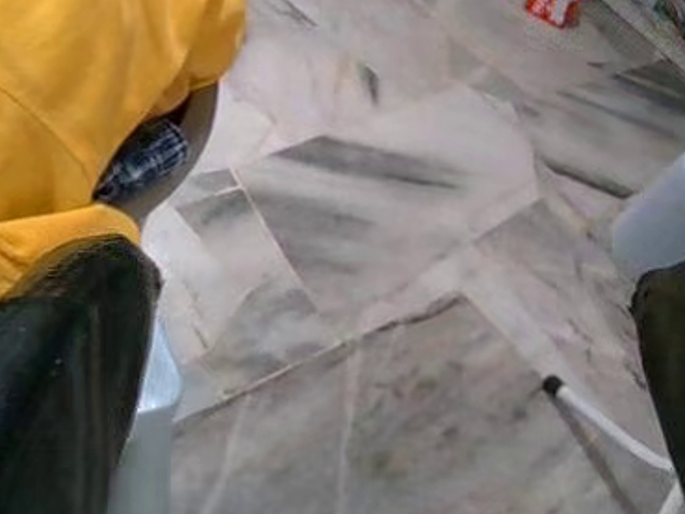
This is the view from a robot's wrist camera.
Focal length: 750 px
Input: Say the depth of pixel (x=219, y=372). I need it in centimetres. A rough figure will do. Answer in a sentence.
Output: In this image, the depth of pixel (x=219, y=372) is roughly 100 cm.
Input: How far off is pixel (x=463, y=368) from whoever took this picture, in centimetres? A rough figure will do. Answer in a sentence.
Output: Pixel (x=463, y=368) has a depth from the camera of 115 cm.
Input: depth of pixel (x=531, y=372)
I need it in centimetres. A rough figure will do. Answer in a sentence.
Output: Pixel (x=531, y=372) sits 119 cm from the camera.
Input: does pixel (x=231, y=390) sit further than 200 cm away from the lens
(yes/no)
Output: No.
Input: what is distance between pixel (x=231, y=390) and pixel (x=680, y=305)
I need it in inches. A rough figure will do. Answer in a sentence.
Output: Measured point to point, pixel (x=231, y=390) and pixel (x=680, y=305) are 37 in apart.
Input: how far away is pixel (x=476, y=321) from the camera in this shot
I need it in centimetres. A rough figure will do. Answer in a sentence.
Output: The distance from the camera to pixel (x=476, y=321) is 122 cm.
